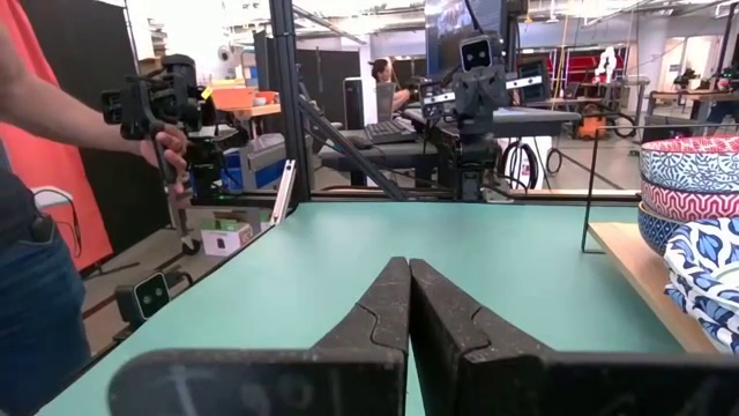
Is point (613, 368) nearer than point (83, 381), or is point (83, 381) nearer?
point (613, 368)

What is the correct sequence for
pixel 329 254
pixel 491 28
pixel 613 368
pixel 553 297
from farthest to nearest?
pixel 491 28 → pixel 329 254 → pixel 553 297 → pixel 613 368

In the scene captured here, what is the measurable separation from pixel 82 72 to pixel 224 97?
3.589ft

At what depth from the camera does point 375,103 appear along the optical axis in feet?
7.159

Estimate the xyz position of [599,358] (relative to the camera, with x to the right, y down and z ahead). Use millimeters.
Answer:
(21, 14, 35)

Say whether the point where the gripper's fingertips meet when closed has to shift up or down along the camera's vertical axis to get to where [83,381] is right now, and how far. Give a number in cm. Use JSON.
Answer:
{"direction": "down", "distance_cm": 13.5}

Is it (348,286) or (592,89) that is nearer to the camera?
(348,286)

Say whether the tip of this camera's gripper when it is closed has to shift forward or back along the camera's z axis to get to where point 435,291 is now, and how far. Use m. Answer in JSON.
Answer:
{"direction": "back", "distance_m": 0.028}

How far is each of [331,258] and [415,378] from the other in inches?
10.58

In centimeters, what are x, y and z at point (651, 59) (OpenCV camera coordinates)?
(329.1, -178.5, 439.2)

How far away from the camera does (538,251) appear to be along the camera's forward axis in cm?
55.6

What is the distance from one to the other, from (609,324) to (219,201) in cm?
82.5

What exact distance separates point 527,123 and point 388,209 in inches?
26.31

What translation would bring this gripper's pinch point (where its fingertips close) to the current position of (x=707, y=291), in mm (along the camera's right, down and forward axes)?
(211, 36, 138)

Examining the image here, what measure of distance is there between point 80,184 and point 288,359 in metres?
3.307

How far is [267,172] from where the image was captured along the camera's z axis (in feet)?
10.047

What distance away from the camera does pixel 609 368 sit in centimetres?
3.4

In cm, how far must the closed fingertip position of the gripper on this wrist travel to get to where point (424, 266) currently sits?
1.3

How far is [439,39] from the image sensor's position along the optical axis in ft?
5.012

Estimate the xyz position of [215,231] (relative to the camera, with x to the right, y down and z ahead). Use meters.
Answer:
(-1.233, 0.169, 2.889)

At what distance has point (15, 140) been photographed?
7.088 ft

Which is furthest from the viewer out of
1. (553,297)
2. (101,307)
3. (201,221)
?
(201,221)

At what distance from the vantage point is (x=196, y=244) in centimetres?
310.0

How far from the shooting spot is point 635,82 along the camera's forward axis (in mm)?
4417

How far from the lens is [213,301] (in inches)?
18.01

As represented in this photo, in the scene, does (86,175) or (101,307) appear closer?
(101,307)

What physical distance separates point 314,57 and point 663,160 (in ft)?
14.486
